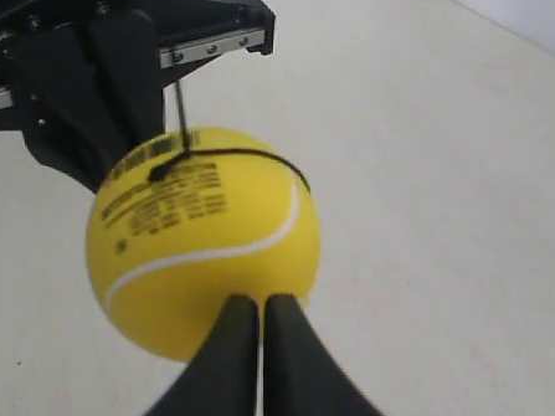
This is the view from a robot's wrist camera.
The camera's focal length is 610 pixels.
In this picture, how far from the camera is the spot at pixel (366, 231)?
40.1 cm
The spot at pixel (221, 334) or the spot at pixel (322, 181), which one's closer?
the spot at pixel (221, 334)
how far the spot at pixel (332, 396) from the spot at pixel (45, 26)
15.4 cm
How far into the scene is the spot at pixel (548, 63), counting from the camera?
61.2 cm
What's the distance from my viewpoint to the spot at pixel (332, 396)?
8.2 cm
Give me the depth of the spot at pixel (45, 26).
18.7 cm
